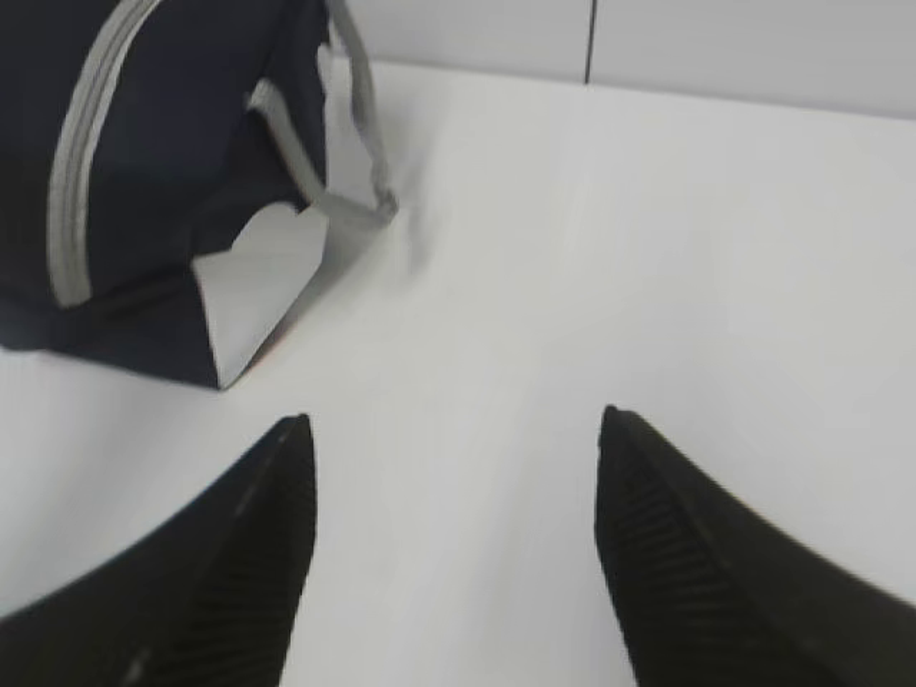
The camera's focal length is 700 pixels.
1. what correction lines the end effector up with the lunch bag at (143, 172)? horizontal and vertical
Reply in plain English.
Slide 12.3 cm to the left and 0.7 cm up.
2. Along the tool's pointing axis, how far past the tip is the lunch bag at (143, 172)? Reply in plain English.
19.1 cm more.
